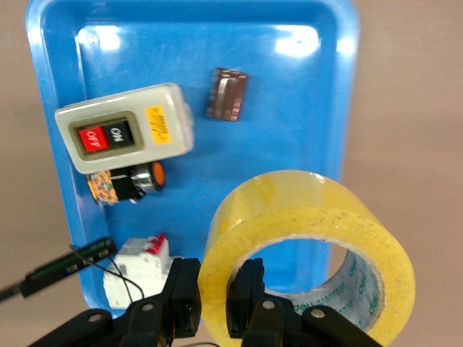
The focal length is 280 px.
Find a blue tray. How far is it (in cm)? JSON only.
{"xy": [95, 48], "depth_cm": 25.0}
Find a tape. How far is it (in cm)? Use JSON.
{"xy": [278, 206], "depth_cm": 10.8}
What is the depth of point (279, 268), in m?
0.33
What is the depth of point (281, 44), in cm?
24.8
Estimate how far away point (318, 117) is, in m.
0.26
